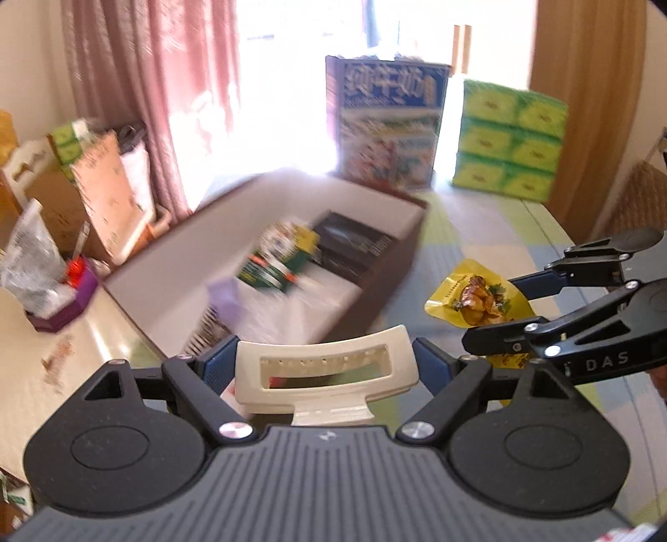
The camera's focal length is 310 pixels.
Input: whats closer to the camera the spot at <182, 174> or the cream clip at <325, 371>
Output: cream clip at <325, 371>
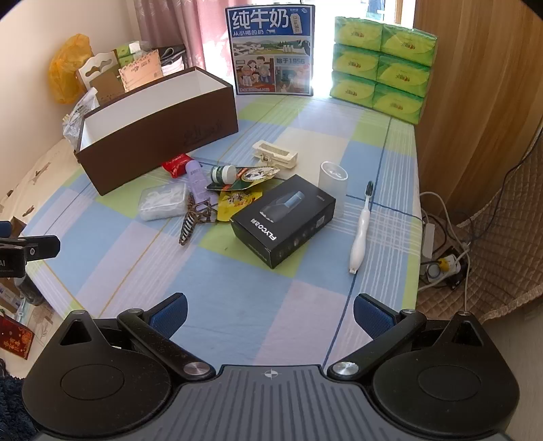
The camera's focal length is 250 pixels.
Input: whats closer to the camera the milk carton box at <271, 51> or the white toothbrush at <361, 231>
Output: white toothbrush
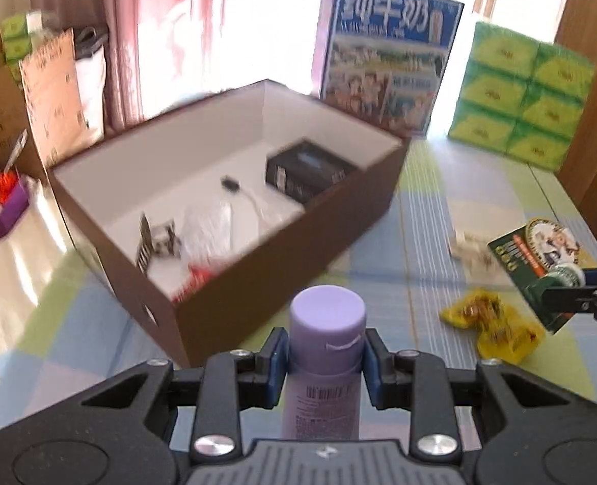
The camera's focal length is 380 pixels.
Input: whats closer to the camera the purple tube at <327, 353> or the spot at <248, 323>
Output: purple tube at <327, 353>
